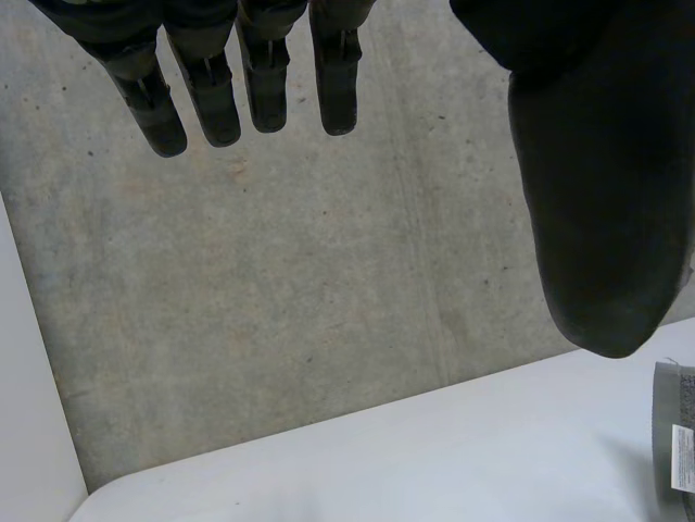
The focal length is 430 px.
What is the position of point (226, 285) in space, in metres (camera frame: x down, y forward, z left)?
(0.031, 0.637, 0.182)

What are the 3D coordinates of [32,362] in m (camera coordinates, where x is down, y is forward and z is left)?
(0.131, 0.566, 0.425)

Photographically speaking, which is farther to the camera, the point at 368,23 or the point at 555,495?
the point at 368,23

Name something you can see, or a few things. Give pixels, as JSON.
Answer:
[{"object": "label", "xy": [678, 447]}]

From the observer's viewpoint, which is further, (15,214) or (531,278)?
(531,278)

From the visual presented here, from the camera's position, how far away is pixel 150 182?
0.612 meters

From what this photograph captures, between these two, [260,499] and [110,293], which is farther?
[110,293]

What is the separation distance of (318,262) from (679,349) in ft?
1.869

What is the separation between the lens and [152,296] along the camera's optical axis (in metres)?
0.622

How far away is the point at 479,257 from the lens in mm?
694

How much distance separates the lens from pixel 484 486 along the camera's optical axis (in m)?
0.441

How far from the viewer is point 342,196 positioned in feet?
2.146

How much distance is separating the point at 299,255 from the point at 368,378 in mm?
226

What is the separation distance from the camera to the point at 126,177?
1.989 feet

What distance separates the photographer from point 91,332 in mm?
612

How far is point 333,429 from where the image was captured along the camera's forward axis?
2.084 ft

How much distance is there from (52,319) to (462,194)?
2.095 ft

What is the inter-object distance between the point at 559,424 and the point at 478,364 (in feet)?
0.618
